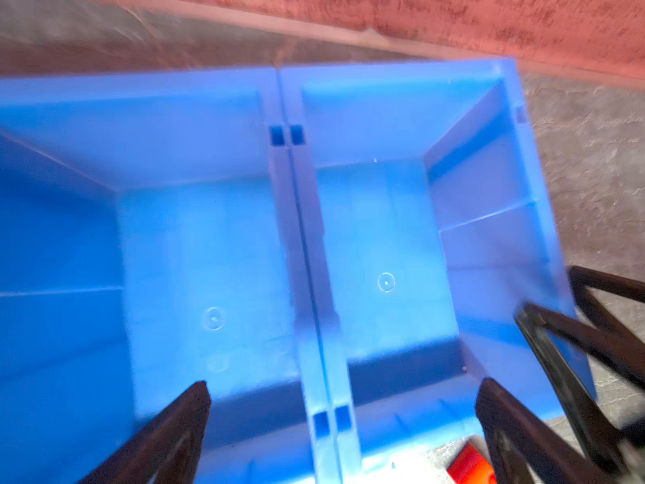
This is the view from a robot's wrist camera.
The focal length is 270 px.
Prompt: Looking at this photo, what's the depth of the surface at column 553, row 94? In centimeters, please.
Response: That's 30.2 cm.

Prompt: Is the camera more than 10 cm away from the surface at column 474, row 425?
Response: Yes

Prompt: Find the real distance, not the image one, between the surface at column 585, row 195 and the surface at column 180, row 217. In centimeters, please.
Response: About 42.8 cm.

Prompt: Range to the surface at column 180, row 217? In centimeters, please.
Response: The surface at column 180, row 217 sits about 24.3 cm away.

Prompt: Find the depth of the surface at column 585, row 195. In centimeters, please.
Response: Approximately 29.0 cm.

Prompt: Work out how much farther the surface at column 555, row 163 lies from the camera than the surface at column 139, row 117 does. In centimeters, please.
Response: Estimated 13.3 cm.

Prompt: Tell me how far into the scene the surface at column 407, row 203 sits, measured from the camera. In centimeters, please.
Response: 26.6 cm.

